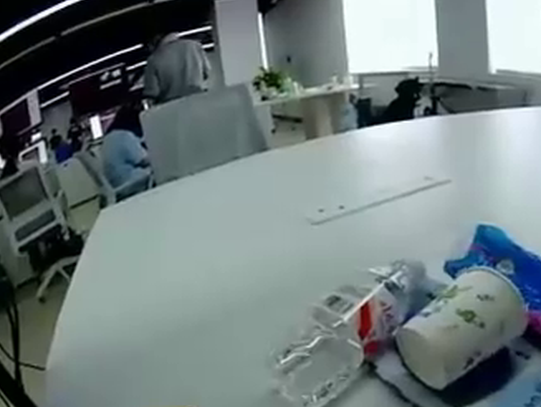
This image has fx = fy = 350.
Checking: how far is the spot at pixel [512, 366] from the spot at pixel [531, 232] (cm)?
26.2cm
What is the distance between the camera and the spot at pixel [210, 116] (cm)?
It's 131.1cm away.
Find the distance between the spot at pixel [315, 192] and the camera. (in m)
0.671m or so.
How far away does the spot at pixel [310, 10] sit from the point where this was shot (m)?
5.012m.
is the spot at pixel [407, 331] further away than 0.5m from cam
no
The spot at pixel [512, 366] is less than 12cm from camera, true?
no
